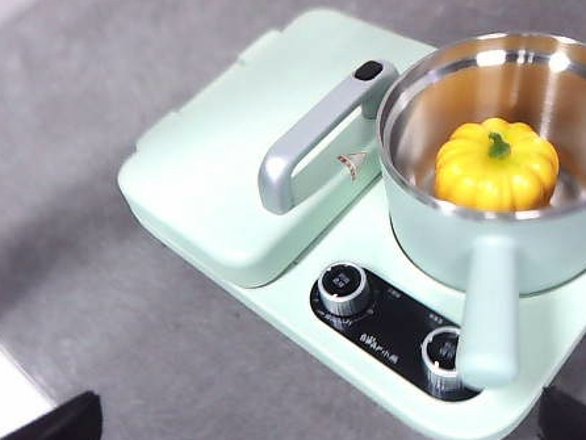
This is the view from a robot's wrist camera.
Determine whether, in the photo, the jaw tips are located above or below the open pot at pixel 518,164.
below

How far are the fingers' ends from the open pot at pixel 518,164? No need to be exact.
30 cm

